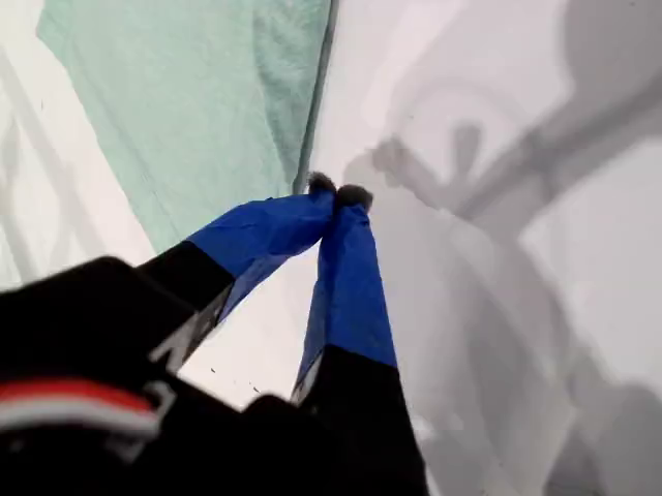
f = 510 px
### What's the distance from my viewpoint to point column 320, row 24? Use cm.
18.5 cm

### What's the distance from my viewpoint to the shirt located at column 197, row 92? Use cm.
25.4 cm

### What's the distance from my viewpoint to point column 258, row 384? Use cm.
26.9 cm

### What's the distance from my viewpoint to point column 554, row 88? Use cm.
13.9 cm

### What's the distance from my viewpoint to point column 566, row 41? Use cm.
13.5 cm

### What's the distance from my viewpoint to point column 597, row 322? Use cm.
14.4 cm

